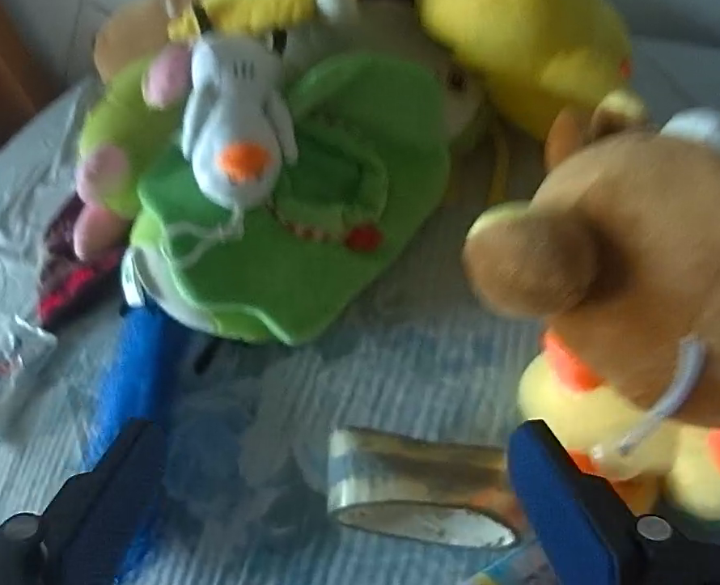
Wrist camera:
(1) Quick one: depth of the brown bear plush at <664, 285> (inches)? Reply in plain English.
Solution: The brown bear plush at <664, 285> appears at a camera distance of 4.8 inches.
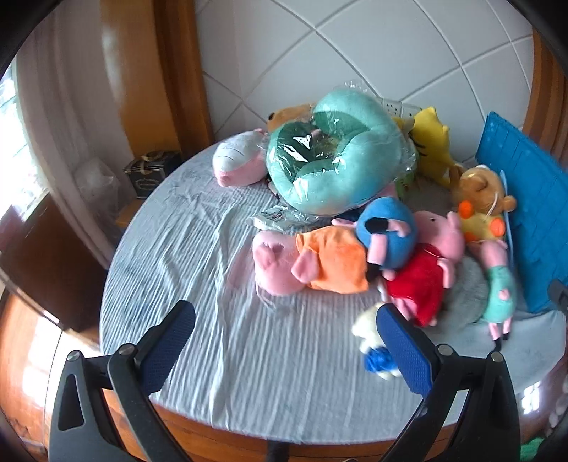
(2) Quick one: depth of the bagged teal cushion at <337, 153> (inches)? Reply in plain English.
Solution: The bagged teal cushion at <337, 153> appears at a camera distance of 12.9 inches.
